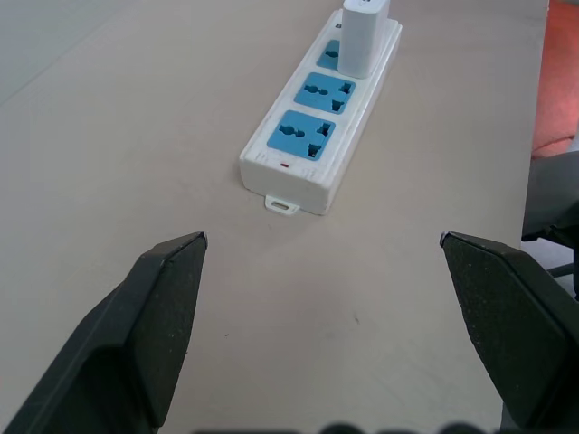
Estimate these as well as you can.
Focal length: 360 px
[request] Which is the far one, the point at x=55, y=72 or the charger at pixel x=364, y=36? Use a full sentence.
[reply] Looking at the point at x=55, y=72 and the charger at pixel x=364, y=36, the one further back is the point at x=55, y=72.
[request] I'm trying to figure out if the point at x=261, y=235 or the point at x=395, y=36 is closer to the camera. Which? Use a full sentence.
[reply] When the point at x=261, y=235 and the point at x=395, y=36 are compared by distance to the camera, the closer is the point at x=261, y=235.
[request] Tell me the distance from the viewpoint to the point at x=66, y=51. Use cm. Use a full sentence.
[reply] Seen from the camera, the point at x=66, y=51 lies at a depth of 31.6 cm.
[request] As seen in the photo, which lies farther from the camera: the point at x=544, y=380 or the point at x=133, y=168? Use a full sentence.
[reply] Depth comparison of the point at x=544, y=380 and the point at x=133, y=168: the farther is the point at x=133, y=168.
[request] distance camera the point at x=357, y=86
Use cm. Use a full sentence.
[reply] From where the picture was taken, the point at x=357, y=86 is about 23.8 cm away.
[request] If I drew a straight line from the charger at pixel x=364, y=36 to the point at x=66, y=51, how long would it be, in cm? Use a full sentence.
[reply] The vector from the charger at pixel x=364, y=36 to the point at x=66, y=51 has a length of 26.8 cm.
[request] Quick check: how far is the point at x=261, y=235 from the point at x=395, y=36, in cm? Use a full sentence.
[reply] Measured point to point, the point at x=261, y=235 and the point at x=395, y=36 are 19.0 cm apart.
